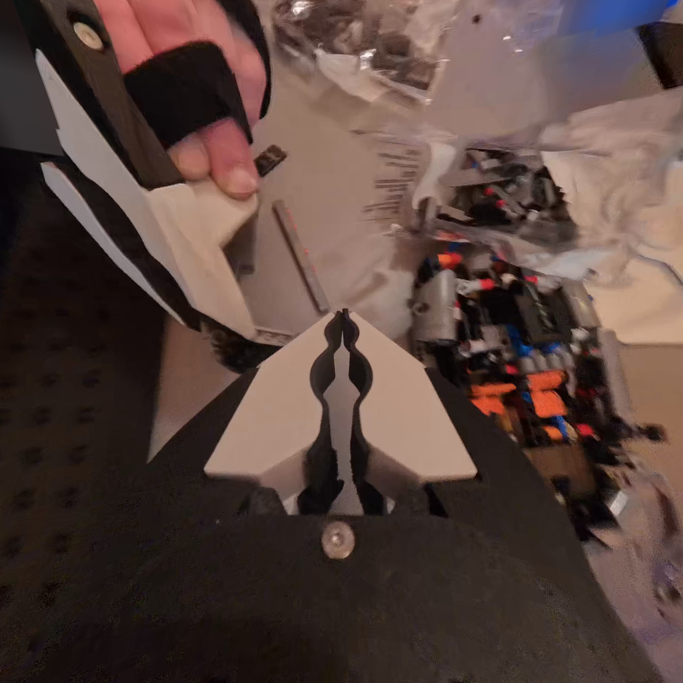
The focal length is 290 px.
Is the surface at (226, 486) set back farther from the camera than the surface at (561, 391)? Nope.
How far are the surface at (62, 250) and the surface at (572, 373) from each other? Round it. Spell it out. Thirty-four centimetres.
How distant is the surface at (561, 391) from the surface at (226, 486)? Round it. Spell it out. Nineteen centimetres.
what is distance of the surface at (600, 312) to the camera
Round it. Spell it out. Twenty-three centimetres.
How much further from the camera does the surface at (62, 250) appear to be than the surface at (563, 300)? Round it. Spell it out. Three centimetres.
How far back from the lens is the surface at (572, 373)? Round it. Spell it out. Sixteen centimetres.
What's the depth of the surface at (650, 297) in this frame? Round it. Spell it out. Twenty-four centimetres.
